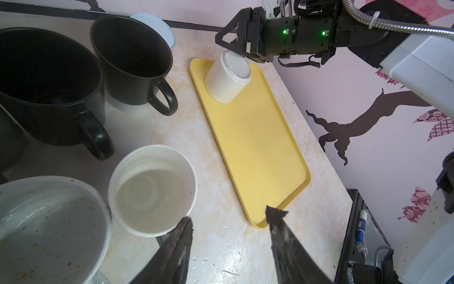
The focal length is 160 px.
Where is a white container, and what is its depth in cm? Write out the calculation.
Pixel: (227, 78)
Edge pixels: (213, 64), (241, 90)
Size in pixels = sqrt((241 - 213)**2 + (90 - 64)**2) = 38 px
Actual size ~ 7.9 cm
Depth = focal length * actual size / size in pixels = 160 * 7.9 / 38 = 33.3 cm
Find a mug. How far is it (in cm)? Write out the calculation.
Pixel: (51, 74)
Edge pixels: (57, 33), (57, 145)
Size in pixels = 145 - 33 = 112 px
Actual size ~ 11.7 cm
Depth = focal length * actual size / size in pixels = 160 * 11.7 / 112 = 16.7 cm
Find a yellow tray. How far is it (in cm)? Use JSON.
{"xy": [270, 175], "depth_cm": 39.2}
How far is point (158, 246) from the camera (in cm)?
22.1
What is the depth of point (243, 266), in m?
0.277
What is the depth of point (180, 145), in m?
0.293
